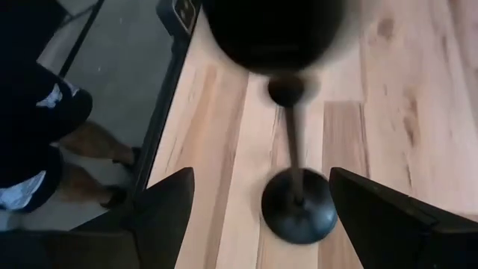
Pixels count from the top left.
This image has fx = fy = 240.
How should I move — left/right, up/down — so the gripper aims at the black stemmed holder at [299, 213]?
1: 0.039 meters right, then 0.087 meters up
2: 0.039 meters left, then 0.087 meters down
3: 0.039 meters right, then 0.087 meters down
4: 0.039 meters left, then 0.087 meters up
=> 3
what is distance of the black stemmed holder at [299, 213] to the camera
1: 0.096 meters
2: 0.063 meters
3: 0.218 meters
4: 0.145 meters
=> 3
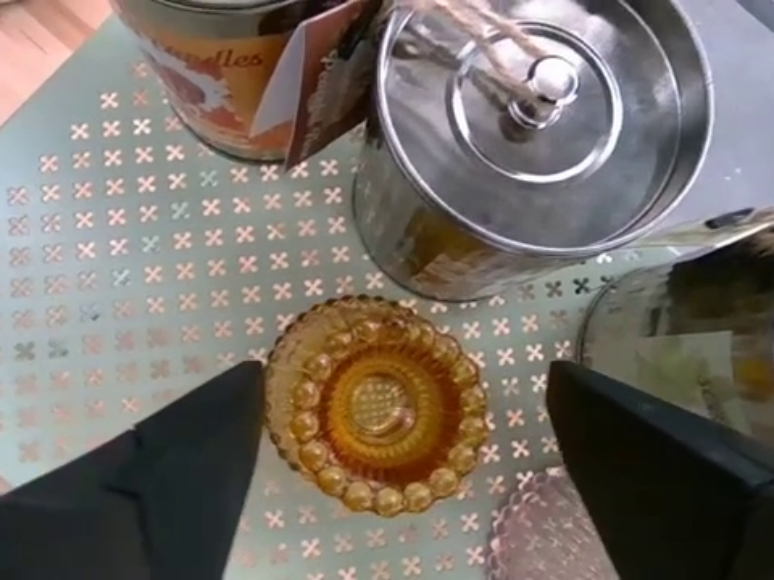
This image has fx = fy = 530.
How should I move — left/right, up/down — so the gripper aims at the lid at [558, 169]?
1: 0.031 meters right, then 0.040 meters up
2: 0.031 meters left, then 0.040 meters down
3: 0.031 meters right, then 0.040 meters down
4: 0.031 meters left, then 0.040 meters up
=> 1
what is distance of the lid at [558, 169] to the camera
1: 0.247 meters
2: 0.116 meters
=> 2
